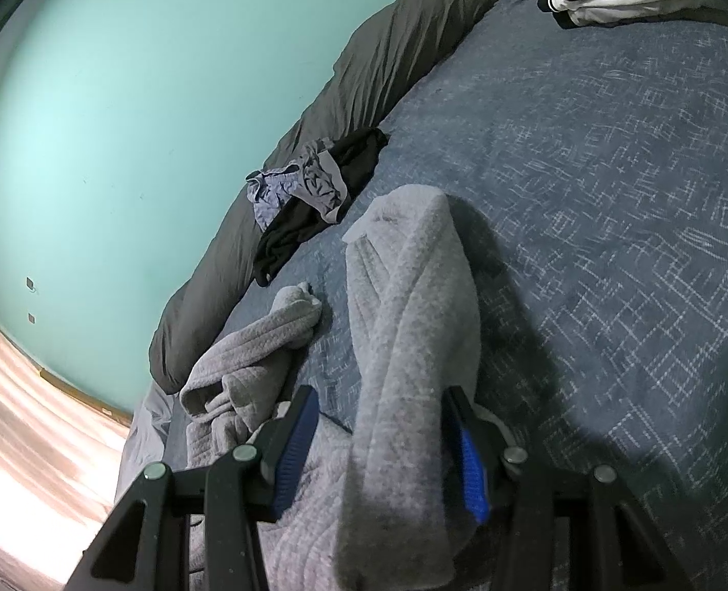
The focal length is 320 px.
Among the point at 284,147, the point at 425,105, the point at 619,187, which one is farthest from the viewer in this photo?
the point at 284,147

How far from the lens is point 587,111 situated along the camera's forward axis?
0.567 ft

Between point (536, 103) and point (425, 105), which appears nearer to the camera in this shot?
point (536, 103)

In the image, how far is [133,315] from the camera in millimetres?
1223

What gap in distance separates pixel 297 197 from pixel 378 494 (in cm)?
64.2

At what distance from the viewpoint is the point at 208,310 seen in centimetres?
91.5

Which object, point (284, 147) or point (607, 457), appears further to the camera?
point (284, 147)

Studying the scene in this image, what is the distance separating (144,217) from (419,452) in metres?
1.37

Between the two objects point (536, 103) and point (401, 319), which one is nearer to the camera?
point (401, 319)

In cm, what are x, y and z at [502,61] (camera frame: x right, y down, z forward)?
(21.1, -37.7, 36.0)

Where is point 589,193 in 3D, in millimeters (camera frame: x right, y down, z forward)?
(136, -65, 149)

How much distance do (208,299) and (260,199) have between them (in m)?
0.36

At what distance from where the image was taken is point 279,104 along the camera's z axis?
92.6 centimetres

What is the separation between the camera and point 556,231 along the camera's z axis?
16.2 centimetres

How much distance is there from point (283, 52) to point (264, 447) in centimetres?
119.4

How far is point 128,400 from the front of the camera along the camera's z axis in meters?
1.50

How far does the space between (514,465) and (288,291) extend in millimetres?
344

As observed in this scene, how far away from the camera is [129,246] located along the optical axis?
42.16 inches

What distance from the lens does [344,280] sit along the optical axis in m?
0.38

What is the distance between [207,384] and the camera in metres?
0.34

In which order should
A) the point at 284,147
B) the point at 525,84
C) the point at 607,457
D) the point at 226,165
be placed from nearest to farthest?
1. the point at 607,457
2. the point at 525,84
3. the point at 284,147
4. the point at 226,165

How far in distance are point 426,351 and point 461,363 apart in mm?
24

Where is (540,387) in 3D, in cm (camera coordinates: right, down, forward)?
(8.4, 4.3, 12.8)
